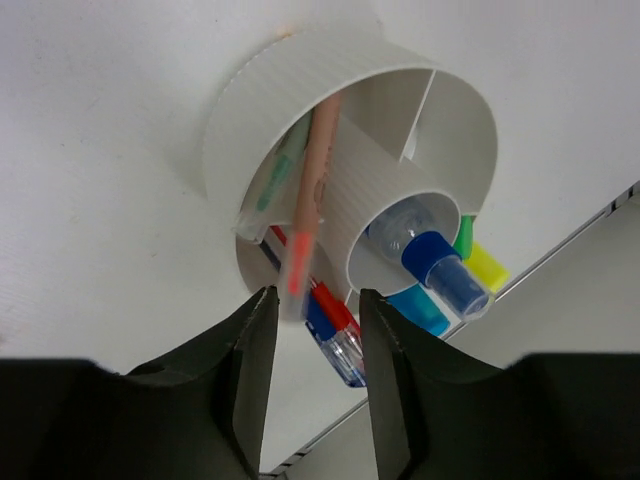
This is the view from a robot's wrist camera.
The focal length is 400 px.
Tell me which way, left or right, the TCP should go for the organizer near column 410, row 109.
[A] left
[B] right
[B] right
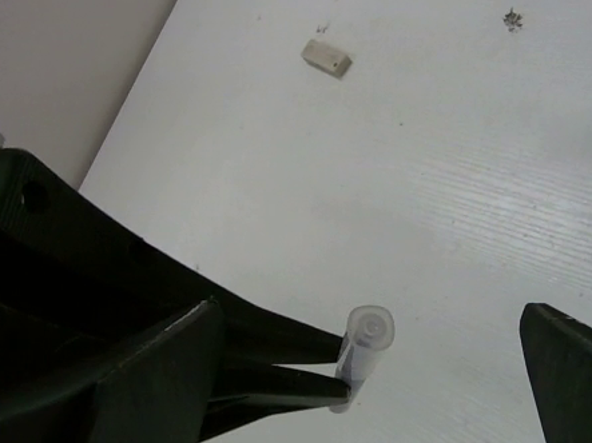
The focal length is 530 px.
Tell me which way, left or right, the TCP should go for the small beige block eraser near column 317, row 55.
[A] left
[B] right
[A] left
